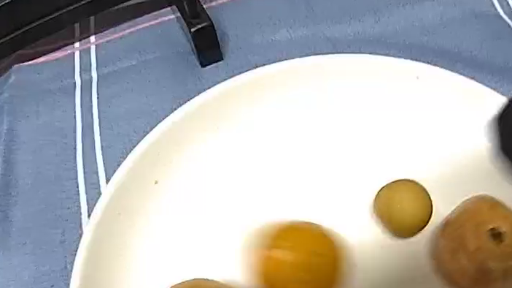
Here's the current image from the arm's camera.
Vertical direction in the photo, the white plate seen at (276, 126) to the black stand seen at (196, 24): up.
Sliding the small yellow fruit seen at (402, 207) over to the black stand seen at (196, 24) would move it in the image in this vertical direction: up.
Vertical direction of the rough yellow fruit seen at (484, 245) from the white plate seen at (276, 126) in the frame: down
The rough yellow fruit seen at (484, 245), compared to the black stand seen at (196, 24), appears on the right side in the image.
